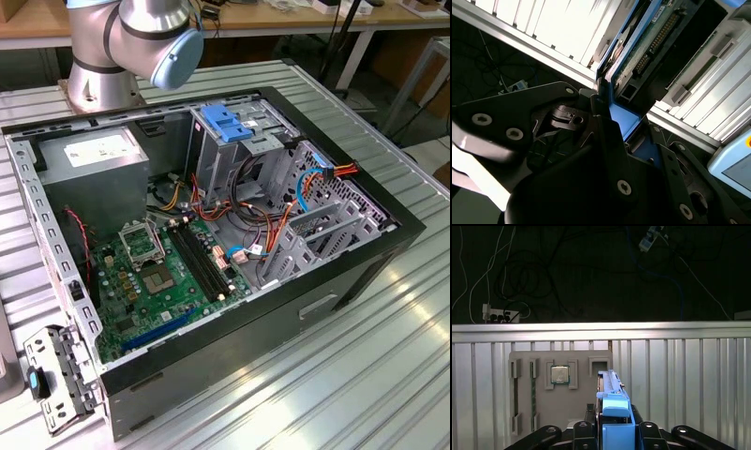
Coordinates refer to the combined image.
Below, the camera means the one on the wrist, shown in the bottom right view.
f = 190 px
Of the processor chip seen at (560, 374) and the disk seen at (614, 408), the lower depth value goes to the disk.
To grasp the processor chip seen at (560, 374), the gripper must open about 37 millimeters.
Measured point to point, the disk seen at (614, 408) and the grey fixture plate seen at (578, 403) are 274 millimeters apart.
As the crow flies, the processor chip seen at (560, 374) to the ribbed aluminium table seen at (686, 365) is 266 millimeters.
